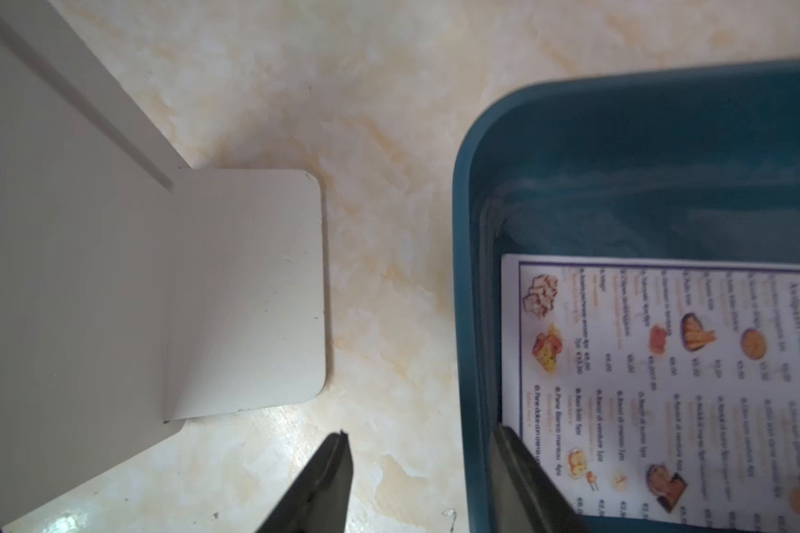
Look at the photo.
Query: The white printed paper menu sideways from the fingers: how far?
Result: 15.7 cm to the right
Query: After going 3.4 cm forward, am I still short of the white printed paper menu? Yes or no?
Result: Yes
